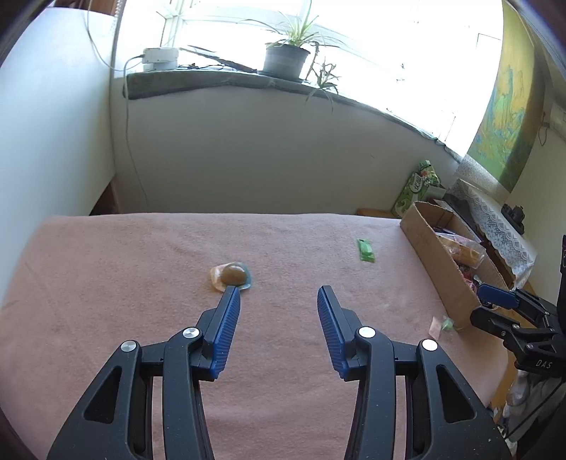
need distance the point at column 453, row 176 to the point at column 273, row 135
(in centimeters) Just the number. 104.7
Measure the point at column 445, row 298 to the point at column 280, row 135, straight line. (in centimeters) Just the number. 59.8
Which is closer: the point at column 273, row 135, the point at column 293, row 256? point at column 293, row 256
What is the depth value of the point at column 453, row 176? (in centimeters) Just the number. 90.8
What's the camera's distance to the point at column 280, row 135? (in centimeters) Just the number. 61.6
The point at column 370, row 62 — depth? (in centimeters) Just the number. 106.5
